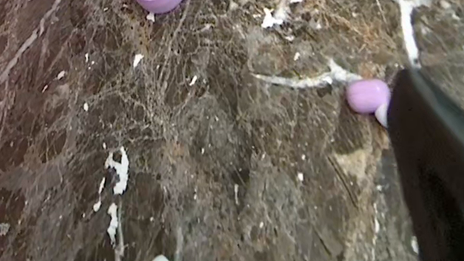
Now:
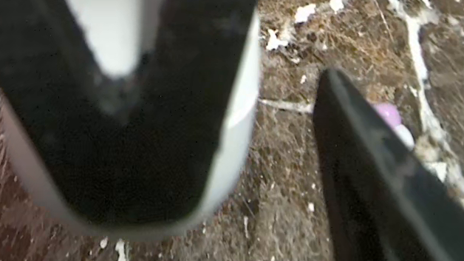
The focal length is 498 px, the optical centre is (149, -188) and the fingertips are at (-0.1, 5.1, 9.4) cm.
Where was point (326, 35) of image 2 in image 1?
[320, 15]
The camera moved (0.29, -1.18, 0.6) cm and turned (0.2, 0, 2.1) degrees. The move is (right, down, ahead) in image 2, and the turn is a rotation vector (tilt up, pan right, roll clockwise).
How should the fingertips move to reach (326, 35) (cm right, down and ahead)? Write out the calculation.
In image 1: (320, 15)
Lens distortion: small
Without the rotation = (320, 15) rotated by (-0.2, 0, -2.1) degrees = (328, 11)
Disparity in y = 11 - 35 = -24 px
Pixels from centre = 11 - (-188) = 199 px
Depth = (focal length * move down - pixels from centre * move ahead) / disparity = (498 * (-1.18) - 199 * 0.6) / (-24) = (-587.64 - 119.4) / (-24) = -707.04 / (-24) = 29.5 cm
Right of the camera: about 10.5 cm
Down from the camera: about 12.4 cm
From the fingertips = (right, down, depth) - fingertips = (10.5, 12.4, 29.5) - (-0.1, 5.1, 9.4) = (10.6, 7.3, 20.1) cm
Would the fingertips close on that exact spot? no
